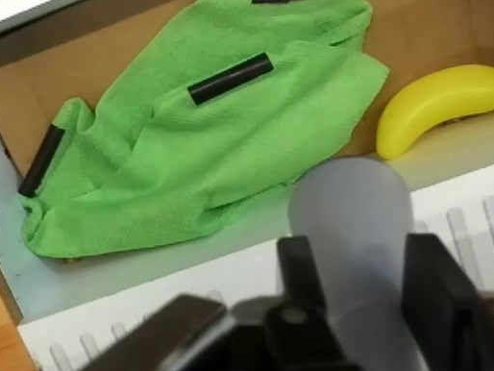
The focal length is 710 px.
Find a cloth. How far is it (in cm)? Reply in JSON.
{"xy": [167, 161], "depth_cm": 43.9}
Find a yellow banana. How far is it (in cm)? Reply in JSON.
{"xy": [466, 89], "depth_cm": 41.6}
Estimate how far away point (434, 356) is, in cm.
11.8
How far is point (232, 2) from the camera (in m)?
0.41
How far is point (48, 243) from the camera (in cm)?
44.8
